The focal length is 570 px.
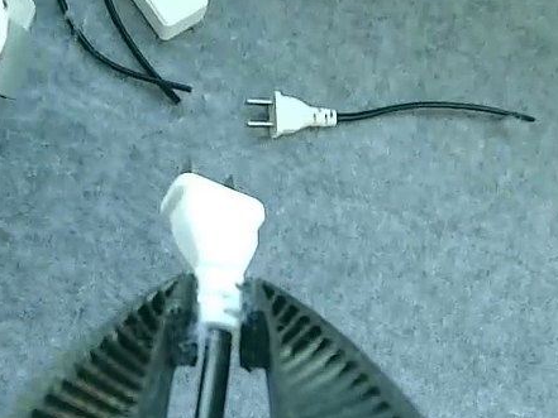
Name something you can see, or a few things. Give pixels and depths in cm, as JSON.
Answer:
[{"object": "loose two-prong plug", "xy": [289, 114], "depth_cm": 30.4}, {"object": "white two-prong plug", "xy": [211, 225], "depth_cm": 13.8}]

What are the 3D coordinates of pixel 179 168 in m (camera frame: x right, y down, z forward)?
(-0.053, -0.021, 0.298)

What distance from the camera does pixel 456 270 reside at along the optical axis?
1.086 feet

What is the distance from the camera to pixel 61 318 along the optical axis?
0.905 ft

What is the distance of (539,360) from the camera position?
338 mm

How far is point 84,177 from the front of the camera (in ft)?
0.937

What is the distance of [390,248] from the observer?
322mm

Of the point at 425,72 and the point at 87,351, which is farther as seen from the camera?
the point at 425,72

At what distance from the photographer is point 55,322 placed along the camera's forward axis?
27.5 centimetres

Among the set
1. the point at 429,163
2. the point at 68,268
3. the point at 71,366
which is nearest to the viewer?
the point at 71,366

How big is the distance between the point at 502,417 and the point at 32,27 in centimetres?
33.0

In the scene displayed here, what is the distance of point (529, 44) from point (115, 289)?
28.7cm

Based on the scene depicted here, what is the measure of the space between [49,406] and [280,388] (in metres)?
0.037

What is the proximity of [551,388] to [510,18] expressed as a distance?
0.222 metres

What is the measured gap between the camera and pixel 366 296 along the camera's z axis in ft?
1.034

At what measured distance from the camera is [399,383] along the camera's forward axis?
0.317 metres

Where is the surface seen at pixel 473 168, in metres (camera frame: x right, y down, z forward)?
(0.114, -0.024, 0.341)

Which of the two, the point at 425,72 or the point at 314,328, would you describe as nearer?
the point at 314,328
